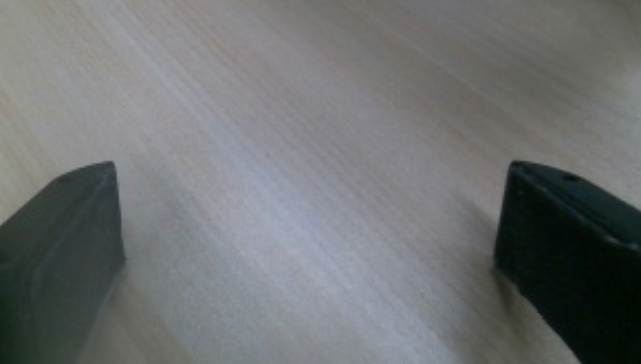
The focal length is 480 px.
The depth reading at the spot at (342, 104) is 0.122 m.
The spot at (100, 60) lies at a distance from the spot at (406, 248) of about 0.092 m.
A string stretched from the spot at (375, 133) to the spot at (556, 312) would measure 0.055 m.
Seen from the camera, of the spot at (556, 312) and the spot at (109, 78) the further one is the spot at (109, 78).
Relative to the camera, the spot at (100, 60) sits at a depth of 0.122 m.
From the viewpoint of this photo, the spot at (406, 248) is 0.106 m away.
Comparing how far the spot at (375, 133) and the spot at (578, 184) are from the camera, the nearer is the spot at (578, 184).
